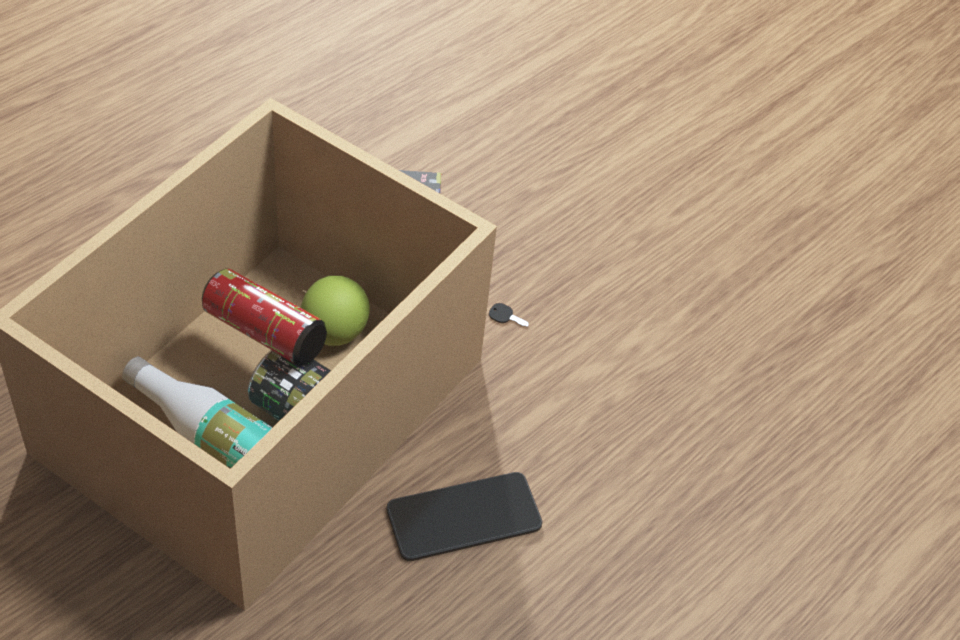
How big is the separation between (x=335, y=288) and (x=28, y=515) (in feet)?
1.30

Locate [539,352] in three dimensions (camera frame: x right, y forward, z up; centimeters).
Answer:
(6.8, 165.3, -3.7)

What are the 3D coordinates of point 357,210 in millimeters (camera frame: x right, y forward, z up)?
(-133, 1578, 119)

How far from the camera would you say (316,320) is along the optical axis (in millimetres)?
1490

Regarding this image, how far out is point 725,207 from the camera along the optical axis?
182.5 centimetres

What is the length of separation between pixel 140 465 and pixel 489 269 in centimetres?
41.3

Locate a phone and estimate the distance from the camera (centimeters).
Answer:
(463, 516), 149.7 centimeters

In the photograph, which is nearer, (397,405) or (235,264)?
(397,405)

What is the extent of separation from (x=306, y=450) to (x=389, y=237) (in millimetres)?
315

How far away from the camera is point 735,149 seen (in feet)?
6.21

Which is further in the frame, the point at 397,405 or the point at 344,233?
the point at 344,233

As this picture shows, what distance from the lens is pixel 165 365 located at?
1599 mm

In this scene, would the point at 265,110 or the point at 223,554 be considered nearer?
the point at 223,554

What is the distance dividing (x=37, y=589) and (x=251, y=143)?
1.671 feet

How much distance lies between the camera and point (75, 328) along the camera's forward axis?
1451 mm

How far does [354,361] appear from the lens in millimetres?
1348

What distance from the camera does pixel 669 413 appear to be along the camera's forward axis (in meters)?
1.61

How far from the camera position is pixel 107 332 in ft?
4.93
